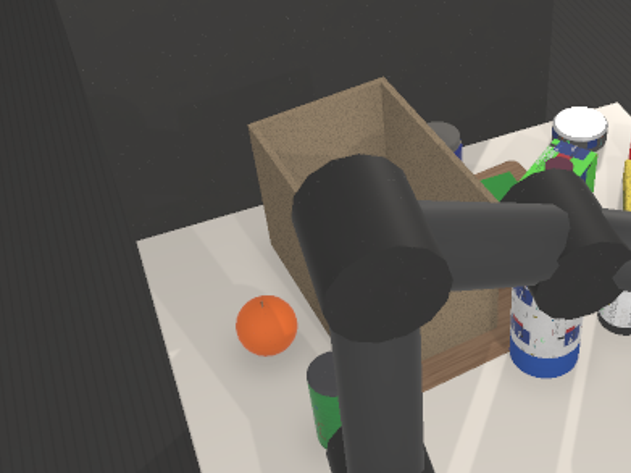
farther item, the can at (581, 128) vs point (291, 325) - the can at (581, 128)
nearest pick (point (618, 184), point (92, 465)) - point (618, 184)
viewer distance to point (268, 159) - 1.28 metres
est. distance the can at (581, 128) to point (273, 220) - 0.51 metres
sensor-to-point (578, 112) distance - 1.57 metres
point (244, 236) camera distance - 1.49 metres
